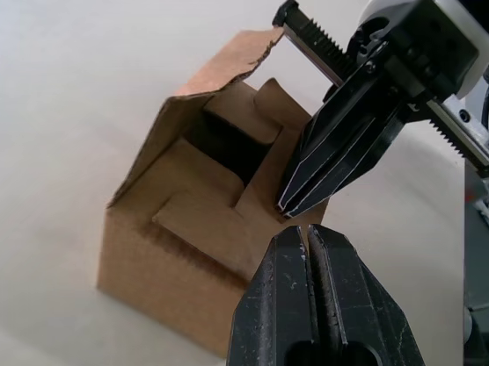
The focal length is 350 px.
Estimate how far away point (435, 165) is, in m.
0.327
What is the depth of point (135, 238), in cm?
11.1
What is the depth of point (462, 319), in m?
0.230
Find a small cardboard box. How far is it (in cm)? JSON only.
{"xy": [193, 218], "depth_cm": 11.4}
